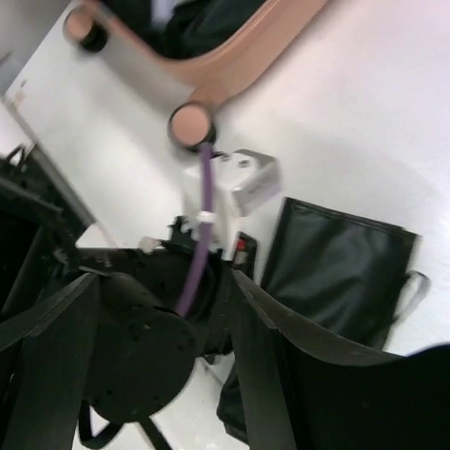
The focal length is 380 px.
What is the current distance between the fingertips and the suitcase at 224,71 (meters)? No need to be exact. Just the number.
0.31
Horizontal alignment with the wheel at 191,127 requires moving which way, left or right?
right
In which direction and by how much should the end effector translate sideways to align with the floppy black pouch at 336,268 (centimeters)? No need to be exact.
15 right
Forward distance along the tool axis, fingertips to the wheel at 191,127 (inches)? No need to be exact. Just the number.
12
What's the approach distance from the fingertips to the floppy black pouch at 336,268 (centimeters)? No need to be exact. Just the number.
10
